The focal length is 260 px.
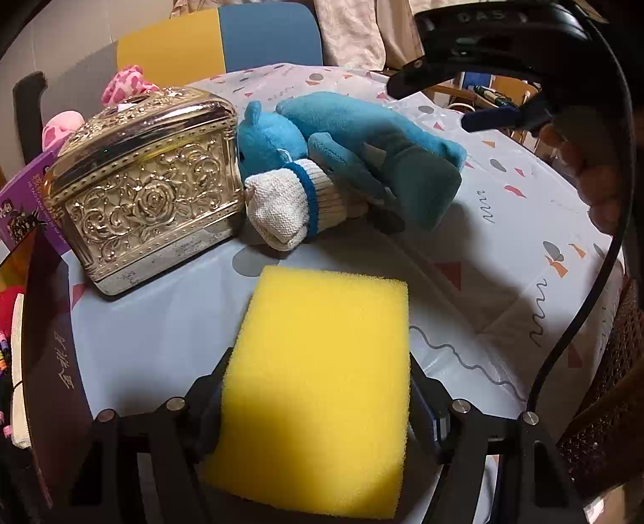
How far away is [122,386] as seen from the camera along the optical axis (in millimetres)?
99

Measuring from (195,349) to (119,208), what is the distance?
0.088 meters

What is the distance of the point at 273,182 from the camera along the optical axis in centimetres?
15.5

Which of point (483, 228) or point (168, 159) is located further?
point (483, 228)

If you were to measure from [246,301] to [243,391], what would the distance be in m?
0.067

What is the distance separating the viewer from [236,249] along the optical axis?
170mm

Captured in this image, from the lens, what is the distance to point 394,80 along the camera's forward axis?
131mm

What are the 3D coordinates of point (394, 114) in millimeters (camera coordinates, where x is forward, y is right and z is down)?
(188, 61, -126)

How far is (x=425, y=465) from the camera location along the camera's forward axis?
3.28 inches

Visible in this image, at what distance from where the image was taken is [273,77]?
0.491 metres

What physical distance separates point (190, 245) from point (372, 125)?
15.3 cm

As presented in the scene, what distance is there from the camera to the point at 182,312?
0.440 feet

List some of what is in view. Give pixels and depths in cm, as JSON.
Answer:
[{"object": "yellow sponge", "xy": [320, 386], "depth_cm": 8.2}]

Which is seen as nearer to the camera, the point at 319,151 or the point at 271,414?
the point at 271,414

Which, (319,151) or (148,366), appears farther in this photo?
(319,151)

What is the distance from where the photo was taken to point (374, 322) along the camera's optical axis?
103mm

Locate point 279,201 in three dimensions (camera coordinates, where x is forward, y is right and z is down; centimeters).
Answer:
(15.2, -2.6, -3.7)

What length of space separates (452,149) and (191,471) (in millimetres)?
272
